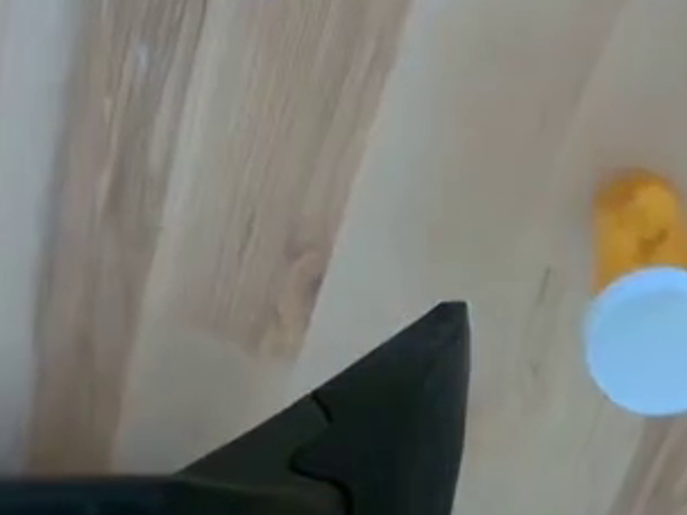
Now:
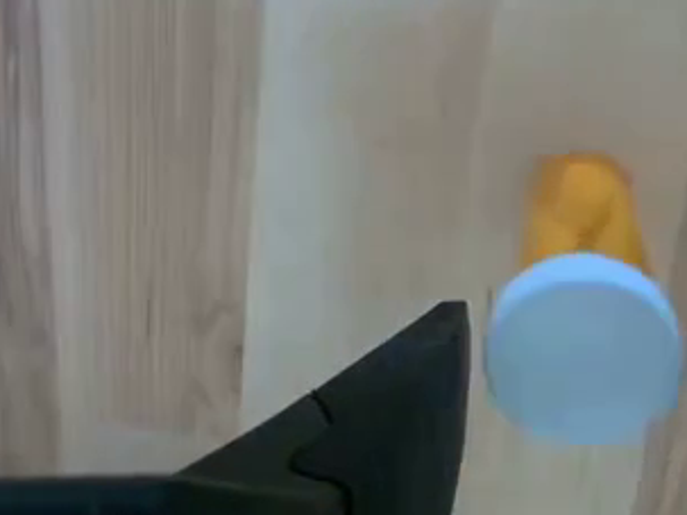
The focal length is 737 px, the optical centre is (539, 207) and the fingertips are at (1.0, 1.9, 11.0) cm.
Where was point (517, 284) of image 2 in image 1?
[622, 284]
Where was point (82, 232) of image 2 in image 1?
[204, 159]
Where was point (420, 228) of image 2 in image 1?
[498, 212]
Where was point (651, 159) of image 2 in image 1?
out of view
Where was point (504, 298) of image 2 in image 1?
[608, 293]
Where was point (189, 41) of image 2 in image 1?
[340, 17]
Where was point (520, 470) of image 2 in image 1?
[534, 432]
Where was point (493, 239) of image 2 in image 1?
[559, 232]
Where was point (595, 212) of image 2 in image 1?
[660, 226]
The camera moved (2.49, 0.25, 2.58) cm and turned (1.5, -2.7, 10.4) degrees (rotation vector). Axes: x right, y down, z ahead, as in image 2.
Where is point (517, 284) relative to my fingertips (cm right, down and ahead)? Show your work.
Match in image 1: (622, 284)
Lens distortion: small
Without the rotation = (622, 284) rotated by (-1.5, 2.7, -10.4) degrees = (672, 284)
Shift in x = 672 − 517 = 155 px
Pixels from centre = 672 − 539 = 133 px
Depth = (focal length × move right − pixels from centre × move ahead) / shift = (737 × 2.49 − 133 × 2.58) / 155 = (1835.13 − 343.14) / 155 = 1491.99 / 155 = 9.6 cm
Right of the camera = (x − centre x) × depth / focal length = (517 − 539) × 9.6 / 737 = -0.3 cm
Down from the camera = (y − centre y) × depth / focal length = (284 − 207) × 9.6 / 737 = 1.0 cm
Offset = (right, down, depth) − fingertips = (-0.3, 1.0, 9.6) − (1.0, 1.9, 11.0) = (-1.3, -0.9, -1.4) cm
Between the fingers? maybe
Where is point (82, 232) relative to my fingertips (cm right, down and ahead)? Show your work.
Match in image 1: (204, 159)
Lens distortion: small
Without the rotation = (204, 159) rotated by (-1.5, 2.7, -10.4) degrees = (244, 236)
Shift in x = 244 − 82 = 162 px
Pixels from centre = 244 − 539 = -295 px
Depth = (focal length × move right − pixels from centre × move ahead) / shift = (737 × 2.49 − (-295) × 2.58) / 162 = (1835.13 − (-761.1)) / 162 = 2596.23 / 162 = 16.0 cm
Right of the camera = (x − centre x) × depth / focal length = (82 − 539) × 16.0 / 737 = -9.9 cm
Down from the camera = (y − centre y) × depth / focal length = (232 − 207) × 16.0 / 737 = 0.5 cm
Offset = (right, down, depth) − fingertips = (-9.9, 0.5, 16.0) − (1.0, 1.9, 11.0) = (-10.9, -1.4, 5.0) cm
Between the fingers? no
